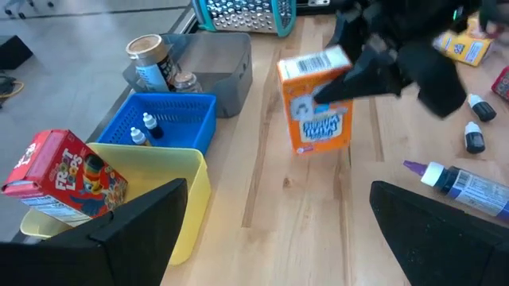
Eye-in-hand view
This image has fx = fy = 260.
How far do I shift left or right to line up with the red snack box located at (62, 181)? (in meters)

0.213 meters left

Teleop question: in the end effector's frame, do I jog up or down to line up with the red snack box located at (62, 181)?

down

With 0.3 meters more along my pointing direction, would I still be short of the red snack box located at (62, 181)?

no

